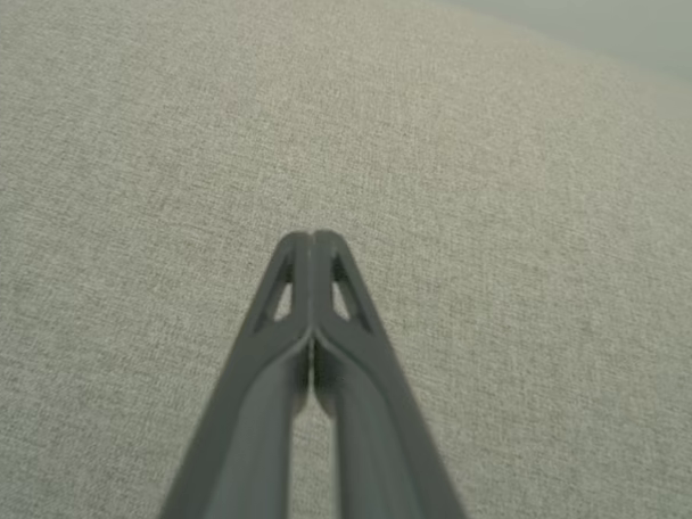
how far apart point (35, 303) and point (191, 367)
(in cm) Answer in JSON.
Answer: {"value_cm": 5.6}
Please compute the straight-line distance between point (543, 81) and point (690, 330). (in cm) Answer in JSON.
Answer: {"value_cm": 18.3}
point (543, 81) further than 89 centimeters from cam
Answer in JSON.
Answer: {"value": false}
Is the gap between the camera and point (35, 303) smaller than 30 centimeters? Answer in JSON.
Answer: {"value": true}
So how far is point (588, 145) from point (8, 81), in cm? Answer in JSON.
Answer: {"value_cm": 29.3}
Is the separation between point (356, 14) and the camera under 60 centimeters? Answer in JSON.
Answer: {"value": true}
